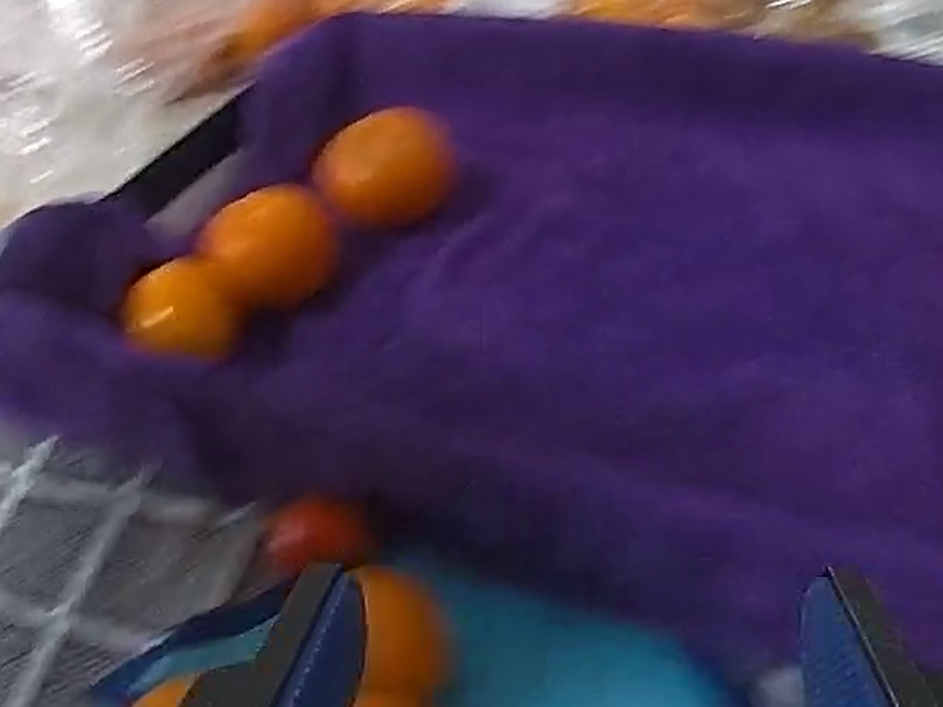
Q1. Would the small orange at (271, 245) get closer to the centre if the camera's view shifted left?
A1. Yes.

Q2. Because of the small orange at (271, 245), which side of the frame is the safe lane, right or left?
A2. Right.

